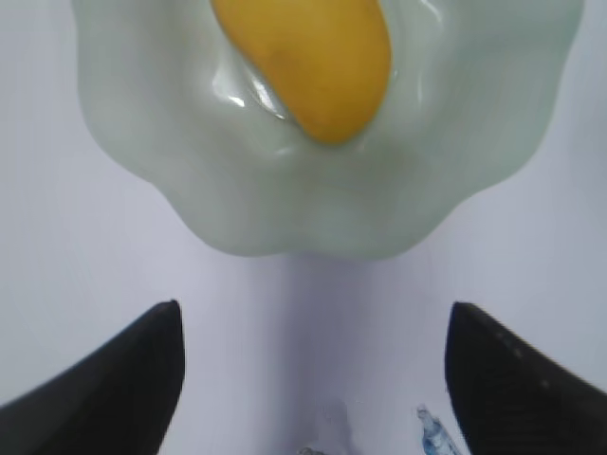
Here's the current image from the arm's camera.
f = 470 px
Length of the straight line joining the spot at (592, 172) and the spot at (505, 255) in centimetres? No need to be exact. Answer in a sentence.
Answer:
My estimate is 6 cm.
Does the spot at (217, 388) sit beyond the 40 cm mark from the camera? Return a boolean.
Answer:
False
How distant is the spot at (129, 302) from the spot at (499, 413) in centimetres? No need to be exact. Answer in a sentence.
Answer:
That's roughly 21 cm.
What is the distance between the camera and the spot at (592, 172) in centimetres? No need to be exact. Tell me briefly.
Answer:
Somewhere near 26 cm.
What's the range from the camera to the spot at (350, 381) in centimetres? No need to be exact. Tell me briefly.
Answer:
Depth: 26 cm.
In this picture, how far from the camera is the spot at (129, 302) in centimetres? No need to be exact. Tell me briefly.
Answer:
About 25 cm from the camera.
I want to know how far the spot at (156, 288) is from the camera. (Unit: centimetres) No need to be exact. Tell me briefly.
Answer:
Around 25 cm.
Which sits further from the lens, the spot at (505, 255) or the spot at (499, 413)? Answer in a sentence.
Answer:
I'd go with the spot at (505, 255).
